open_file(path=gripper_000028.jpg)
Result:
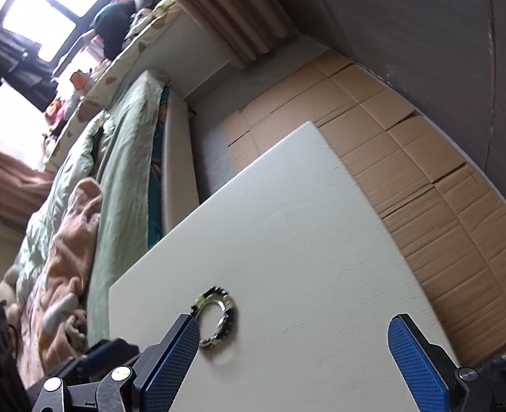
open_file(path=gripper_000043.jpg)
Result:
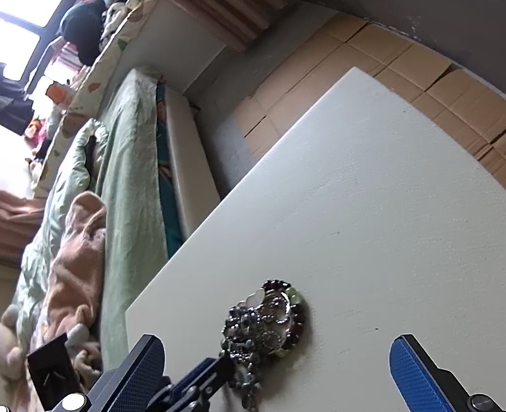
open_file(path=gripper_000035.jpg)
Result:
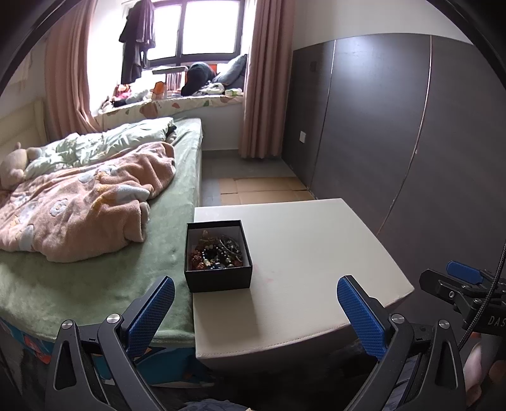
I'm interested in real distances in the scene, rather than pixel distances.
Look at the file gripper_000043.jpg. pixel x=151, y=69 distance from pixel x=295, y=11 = 0.812 m
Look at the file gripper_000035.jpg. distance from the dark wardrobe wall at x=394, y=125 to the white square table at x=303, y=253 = 0.721 m
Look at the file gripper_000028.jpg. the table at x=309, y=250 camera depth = 0.222 m
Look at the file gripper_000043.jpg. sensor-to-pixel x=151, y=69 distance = 1.494 m
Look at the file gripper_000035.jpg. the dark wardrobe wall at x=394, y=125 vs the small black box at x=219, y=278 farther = The dark wardrobe wall
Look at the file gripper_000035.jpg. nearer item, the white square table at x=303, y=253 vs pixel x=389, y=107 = The white square table at x=303, y=253
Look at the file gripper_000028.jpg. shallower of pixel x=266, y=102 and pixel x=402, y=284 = Pixel x=402, y=284
